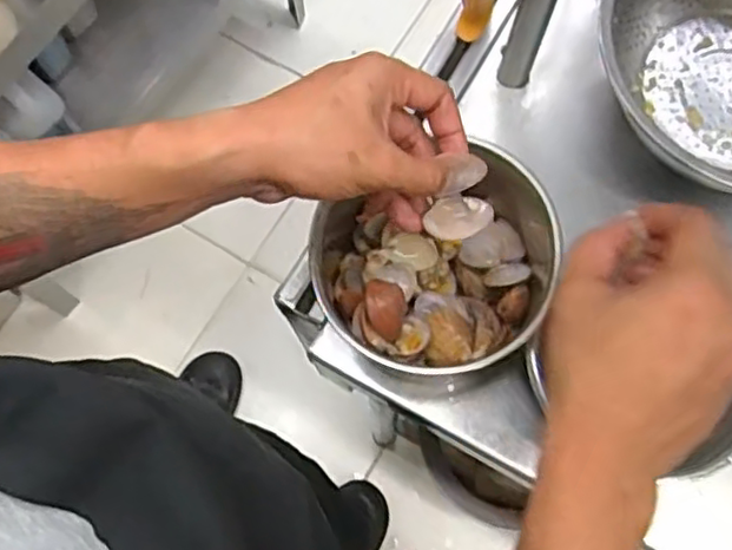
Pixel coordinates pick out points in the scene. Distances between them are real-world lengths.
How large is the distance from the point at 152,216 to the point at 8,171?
6.9 cm

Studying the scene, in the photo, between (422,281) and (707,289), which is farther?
(422,281)

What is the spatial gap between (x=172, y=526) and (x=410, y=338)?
0.263 metres

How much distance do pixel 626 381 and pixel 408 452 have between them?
112.7cm

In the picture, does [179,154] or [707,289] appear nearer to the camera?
[707,289]

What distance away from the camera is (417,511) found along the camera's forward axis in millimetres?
1380

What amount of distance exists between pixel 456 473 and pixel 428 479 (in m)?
0.303

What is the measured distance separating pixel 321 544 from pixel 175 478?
14.0 cm

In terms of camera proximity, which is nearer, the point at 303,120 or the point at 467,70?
the point at 303,120

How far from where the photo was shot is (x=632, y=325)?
1.077ft

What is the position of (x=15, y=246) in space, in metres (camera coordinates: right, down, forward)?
(-0.170, -0.014, 0.367)

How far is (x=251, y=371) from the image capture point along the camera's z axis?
1.417 metres

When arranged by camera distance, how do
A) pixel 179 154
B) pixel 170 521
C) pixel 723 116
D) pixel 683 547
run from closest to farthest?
1. pixel 170 521
2. pixel 179 154
3. pixel 683 547
4. pixel 723 116

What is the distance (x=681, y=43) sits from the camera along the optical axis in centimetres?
61.4

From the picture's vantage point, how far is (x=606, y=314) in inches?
13.20

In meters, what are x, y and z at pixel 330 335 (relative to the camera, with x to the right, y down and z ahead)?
(-0.027, 0.046, 0.568)

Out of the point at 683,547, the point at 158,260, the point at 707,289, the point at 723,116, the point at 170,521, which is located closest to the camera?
the point at 170,521

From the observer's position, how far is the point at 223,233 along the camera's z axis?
1.480 meters

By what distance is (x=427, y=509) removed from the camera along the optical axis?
1379 millimetres

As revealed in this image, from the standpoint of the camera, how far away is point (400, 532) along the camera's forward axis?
136.8cm

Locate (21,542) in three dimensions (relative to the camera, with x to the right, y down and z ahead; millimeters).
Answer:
(-112, 87, 245)

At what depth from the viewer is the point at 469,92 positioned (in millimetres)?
627

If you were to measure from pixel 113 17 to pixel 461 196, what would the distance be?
119.7 cm
